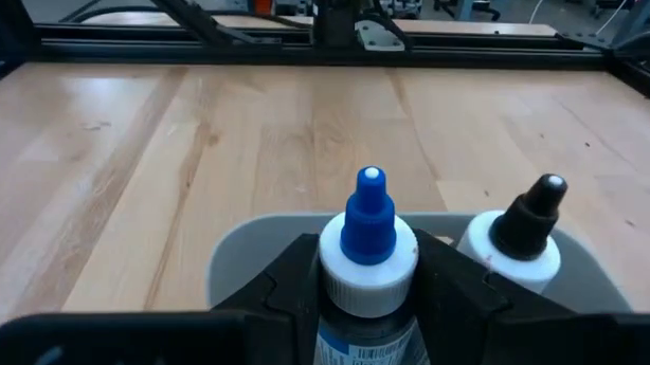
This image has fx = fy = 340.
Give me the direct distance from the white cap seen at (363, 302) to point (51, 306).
around 0.188 metres
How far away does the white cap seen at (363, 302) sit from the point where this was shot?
around 0.087 metres
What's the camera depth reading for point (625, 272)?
around 0.212 metres
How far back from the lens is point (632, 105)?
around 0.374 metres
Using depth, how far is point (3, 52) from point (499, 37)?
around 0.593 metres
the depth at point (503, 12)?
around 2.923 metres
